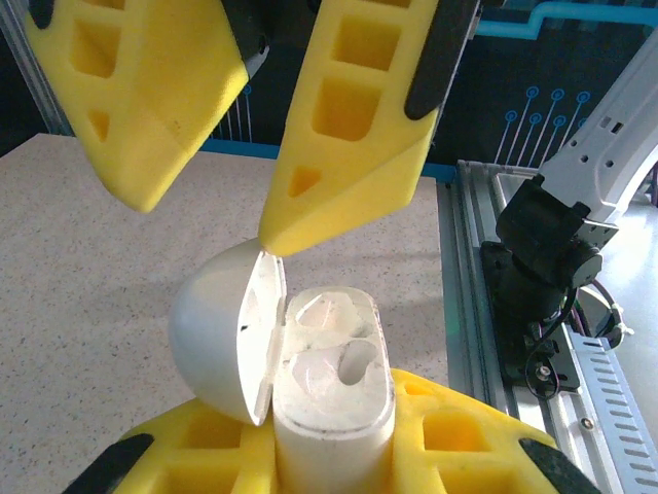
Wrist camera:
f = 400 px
What distance is the white charging case @ x=308, y=361 from the camera at? [cm] Format: JSON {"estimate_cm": 6.9}
Say which is nearer to the lens: the surface at x=403, y=16 or the surface at x=483, y=385. Format: JSON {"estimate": "surface at x=403, y=16"}
Please give distance of the white charging case @ x=308, y=361 from the open charging case @ x=329, y=391. [cm] Format: JSON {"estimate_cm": 0.7}
I'm wondering how far the surface at x=279, y=387 is from the surface at x=514, y=132. [cm] Format: JSON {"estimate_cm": 67.5}
